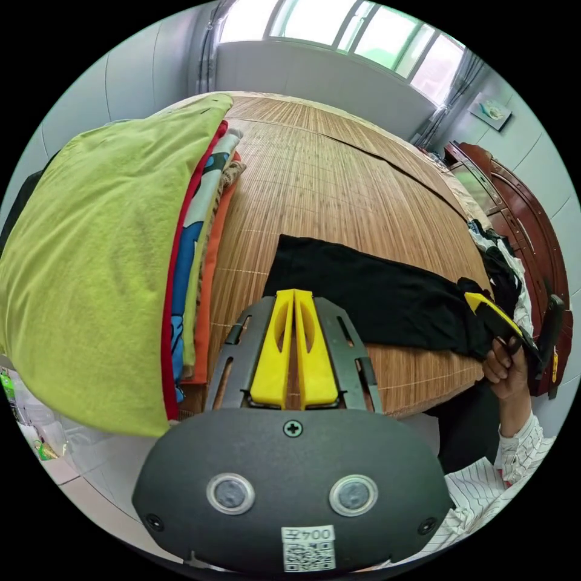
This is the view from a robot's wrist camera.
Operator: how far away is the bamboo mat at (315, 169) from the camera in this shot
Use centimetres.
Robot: 41.7
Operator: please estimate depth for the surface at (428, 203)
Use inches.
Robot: 22.1
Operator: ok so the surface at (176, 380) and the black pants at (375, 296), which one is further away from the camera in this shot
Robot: black pants at (375, 296)
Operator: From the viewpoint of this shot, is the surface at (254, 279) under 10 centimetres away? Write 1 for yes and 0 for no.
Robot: 0
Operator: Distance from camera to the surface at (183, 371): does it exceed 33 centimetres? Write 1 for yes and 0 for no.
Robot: 0
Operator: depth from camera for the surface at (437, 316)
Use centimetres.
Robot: 31.6
